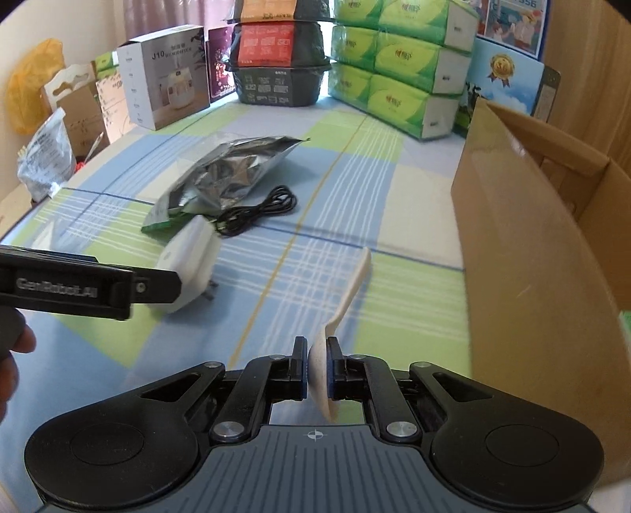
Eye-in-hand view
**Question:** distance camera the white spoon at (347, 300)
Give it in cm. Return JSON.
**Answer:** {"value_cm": 21.8}

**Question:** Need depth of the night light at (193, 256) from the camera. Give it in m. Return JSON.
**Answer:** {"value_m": 0.186}

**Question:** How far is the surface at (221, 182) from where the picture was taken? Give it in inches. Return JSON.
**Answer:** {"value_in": 10.7}

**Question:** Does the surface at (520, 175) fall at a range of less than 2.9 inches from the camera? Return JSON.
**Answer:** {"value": false}

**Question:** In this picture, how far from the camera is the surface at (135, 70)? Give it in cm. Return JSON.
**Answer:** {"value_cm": 35.7}

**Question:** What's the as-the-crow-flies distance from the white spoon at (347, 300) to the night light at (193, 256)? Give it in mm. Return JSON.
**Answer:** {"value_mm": 114}

